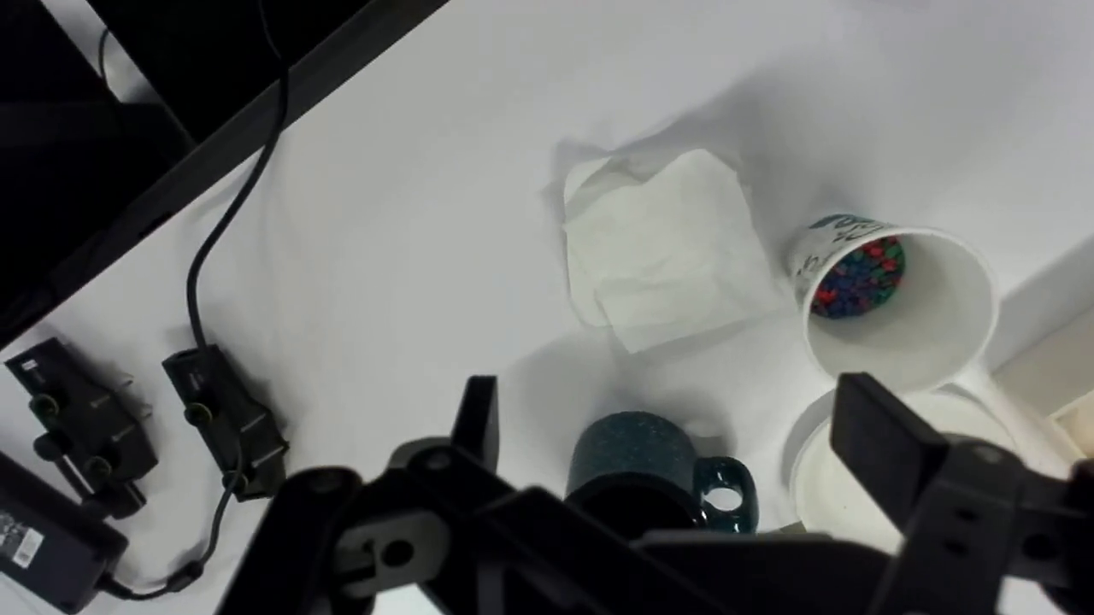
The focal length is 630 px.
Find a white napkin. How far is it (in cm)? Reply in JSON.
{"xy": [670, 267], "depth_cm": 42.7}
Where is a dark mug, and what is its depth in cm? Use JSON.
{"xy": [639, 481], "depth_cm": 37.9}
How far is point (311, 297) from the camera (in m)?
0.477
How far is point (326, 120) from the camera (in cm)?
42.4
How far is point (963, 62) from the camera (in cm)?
36.1
